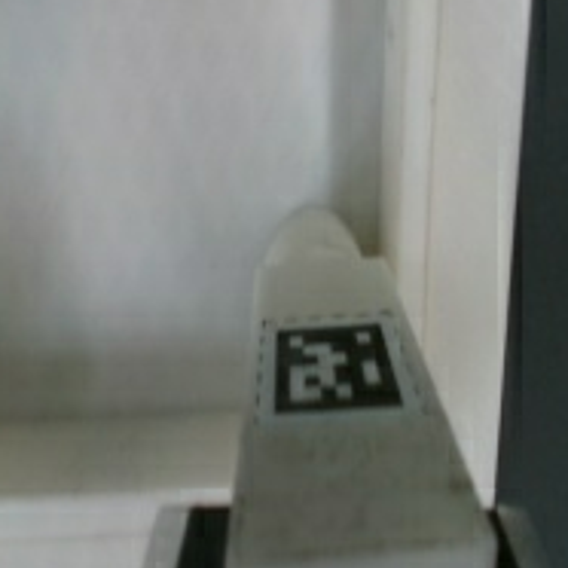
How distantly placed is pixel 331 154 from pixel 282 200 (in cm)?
1.6

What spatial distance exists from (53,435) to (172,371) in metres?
0.034

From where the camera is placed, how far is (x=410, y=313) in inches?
4.69

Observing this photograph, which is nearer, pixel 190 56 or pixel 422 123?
pixel 422 123

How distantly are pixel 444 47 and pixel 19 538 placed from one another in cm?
12.6

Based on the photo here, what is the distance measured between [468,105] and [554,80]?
4.6 cm

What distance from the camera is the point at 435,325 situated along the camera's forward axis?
4.71 inches

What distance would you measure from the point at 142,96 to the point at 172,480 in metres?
0.060

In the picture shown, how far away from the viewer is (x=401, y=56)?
0.114 meters

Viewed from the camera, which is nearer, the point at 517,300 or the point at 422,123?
the point at 422,123

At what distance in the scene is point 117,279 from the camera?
0.144m

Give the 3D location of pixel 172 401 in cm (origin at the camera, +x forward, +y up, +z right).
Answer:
(15.0, -2.0, -3.4)

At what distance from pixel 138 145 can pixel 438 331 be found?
0.285 ft

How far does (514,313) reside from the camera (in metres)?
0.149

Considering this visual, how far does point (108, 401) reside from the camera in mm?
150

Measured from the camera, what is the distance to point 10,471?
0.437 feet

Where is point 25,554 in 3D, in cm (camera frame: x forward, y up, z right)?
(12.9, -4.0, -6.7)

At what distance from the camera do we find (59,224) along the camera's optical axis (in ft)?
0.466

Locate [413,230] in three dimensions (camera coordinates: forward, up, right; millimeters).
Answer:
(116, 7, 31)

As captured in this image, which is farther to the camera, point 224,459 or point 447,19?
point 224,459

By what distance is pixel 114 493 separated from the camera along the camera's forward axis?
0.127 m
